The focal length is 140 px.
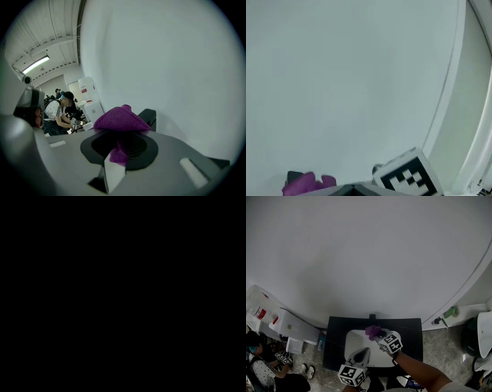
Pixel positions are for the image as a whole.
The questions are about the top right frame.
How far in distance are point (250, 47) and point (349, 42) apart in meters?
0.233

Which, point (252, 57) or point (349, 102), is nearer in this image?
point (252, 57)

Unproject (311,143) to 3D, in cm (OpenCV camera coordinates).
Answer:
(-14.9, 11.6, 31.7)

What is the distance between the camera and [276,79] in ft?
0.862

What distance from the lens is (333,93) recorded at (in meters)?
0.340

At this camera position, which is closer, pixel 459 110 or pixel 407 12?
pixel 407 12

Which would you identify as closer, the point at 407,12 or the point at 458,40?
the point at 407,12

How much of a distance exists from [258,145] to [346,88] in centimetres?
26.6

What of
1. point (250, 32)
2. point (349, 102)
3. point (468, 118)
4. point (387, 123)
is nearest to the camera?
point (250, 32)

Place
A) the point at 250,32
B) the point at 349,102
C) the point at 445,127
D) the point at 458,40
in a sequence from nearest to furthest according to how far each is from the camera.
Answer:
the point at 250,32, the point at 349,102, the point at 458,40, the point at 445,127

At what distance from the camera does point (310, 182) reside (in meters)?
0.181

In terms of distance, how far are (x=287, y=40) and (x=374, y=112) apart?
30.4 centimetres

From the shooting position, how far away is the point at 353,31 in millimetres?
353

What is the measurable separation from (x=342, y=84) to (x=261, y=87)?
19.5 centimetres

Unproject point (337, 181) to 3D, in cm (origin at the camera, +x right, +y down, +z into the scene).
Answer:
(-9.5, 26.1, 36.8)

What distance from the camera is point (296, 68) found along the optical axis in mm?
286

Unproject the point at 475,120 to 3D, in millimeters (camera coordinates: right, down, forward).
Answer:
(1443, 259, 1609)

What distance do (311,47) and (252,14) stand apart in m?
0.155

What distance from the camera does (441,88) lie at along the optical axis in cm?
60.8

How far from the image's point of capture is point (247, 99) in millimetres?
229

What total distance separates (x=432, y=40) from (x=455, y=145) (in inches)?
50.63

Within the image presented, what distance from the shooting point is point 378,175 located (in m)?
0.138

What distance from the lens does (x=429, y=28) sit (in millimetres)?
522
